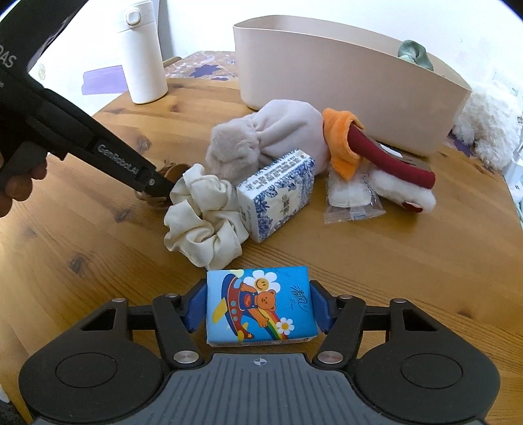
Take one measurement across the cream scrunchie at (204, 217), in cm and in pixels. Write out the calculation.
Actual span ~ 6.0 cm
Edges: (186, 257), (229, 183)
Span in pixels = sqrt((229 - 186)**2 + (257 - 183)**2) = 86 px
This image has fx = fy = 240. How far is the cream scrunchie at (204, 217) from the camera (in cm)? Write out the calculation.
Distance = focal length * actual span / span in pixels = 240 * 6.0 / 86 = 16.7 cm
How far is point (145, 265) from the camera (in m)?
0.17
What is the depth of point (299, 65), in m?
0.20
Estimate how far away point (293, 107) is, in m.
0.19
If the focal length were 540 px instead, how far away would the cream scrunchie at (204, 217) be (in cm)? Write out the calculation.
Distance = focal length * actual span / span in pixels = 540 * 6.0 / 86 = 37.7 cm
